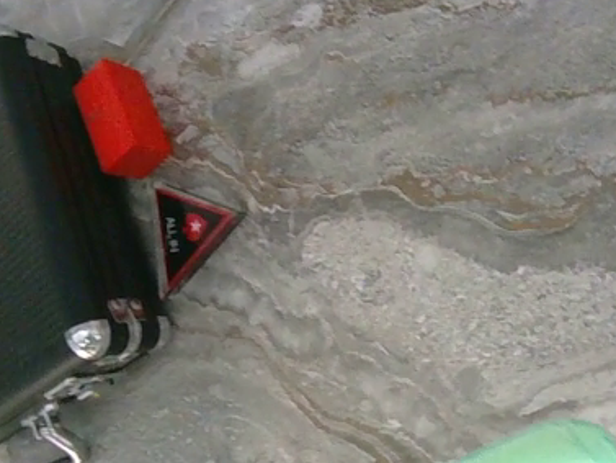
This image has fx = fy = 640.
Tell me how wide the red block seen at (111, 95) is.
1.5 in
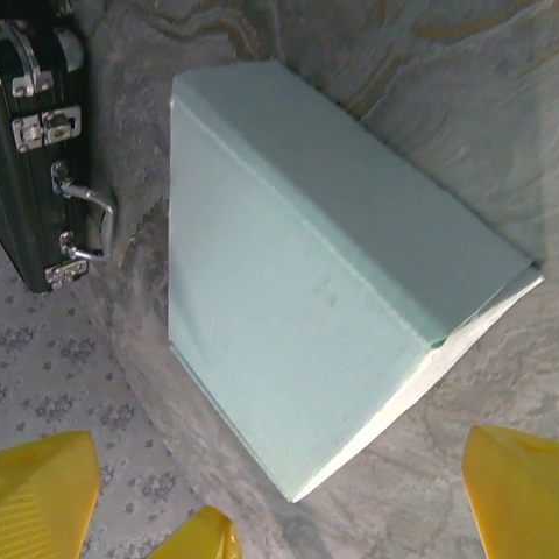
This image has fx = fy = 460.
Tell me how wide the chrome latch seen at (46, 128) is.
0.7 in
